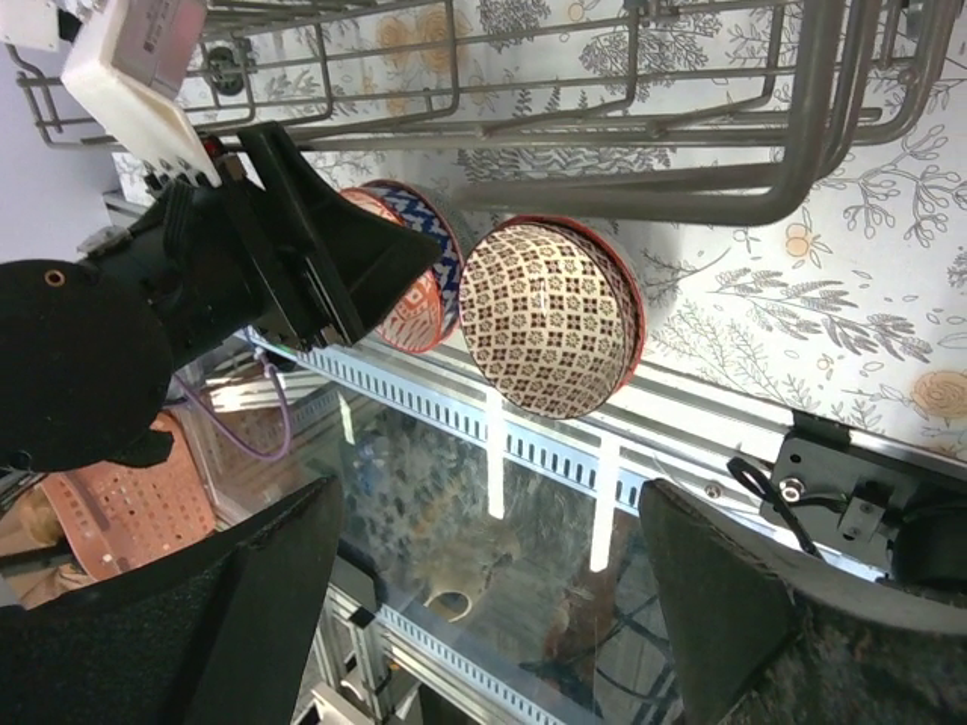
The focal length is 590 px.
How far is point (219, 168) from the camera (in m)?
0.23
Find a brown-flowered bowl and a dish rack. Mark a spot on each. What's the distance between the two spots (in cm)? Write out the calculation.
Brown-flowered bowl: pixel (549, 316), depth ≈ 32.3 cm
Dish rack: pixel (653, 82), depth ≈ 31.6 cm
Offset in the image plane ≈ 13.7 cm
Depth offset = 32.3 - 31.6 = 0.7 cm
Straight-line distance = √(offset in the image plane² + depth offset²) = √(13.7² + 0.7²) = 13.7 cm
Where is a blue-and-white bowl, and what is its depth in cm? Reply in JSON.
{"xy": [417, 204], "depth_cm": 36.4}
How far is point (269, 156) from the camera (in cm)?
23.6
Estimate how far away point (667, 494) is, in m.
0.12
